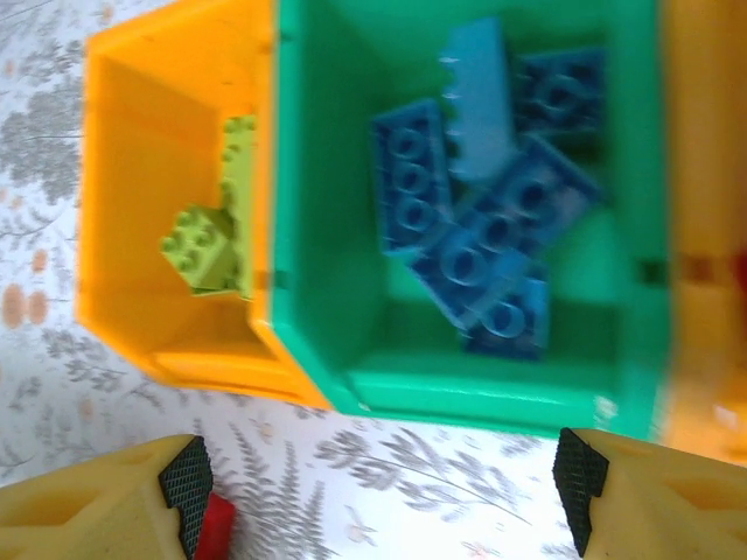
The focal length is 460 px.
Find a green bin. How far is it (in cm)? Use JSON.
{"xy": [340, 233], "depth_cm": 18.4}
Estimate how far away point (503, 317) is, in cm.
17.7
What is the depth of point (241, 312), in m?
0.27
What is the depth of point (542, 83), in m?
0.18
